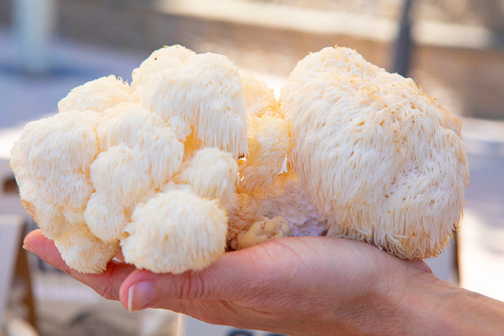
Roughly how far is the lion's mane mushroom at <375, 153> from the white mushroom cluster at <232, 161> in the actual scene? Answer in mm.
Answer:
From the lion's mane mushroom at <375, 153> to the white mushroom cluster at <232, 161> it is 61mm.
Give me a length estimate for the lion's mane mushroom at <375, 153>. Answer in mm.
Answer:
The span of the lion's mane mushroom at <375, 153> along its longest direction is 102mm.
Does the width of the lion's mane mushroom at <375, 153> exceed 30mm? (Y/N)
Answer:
Y
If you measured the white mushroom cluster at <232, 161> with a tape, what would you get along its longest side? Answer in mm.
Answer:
Measured along its longest side, the white mushroom cluster at <232, 161> is about 192mm.
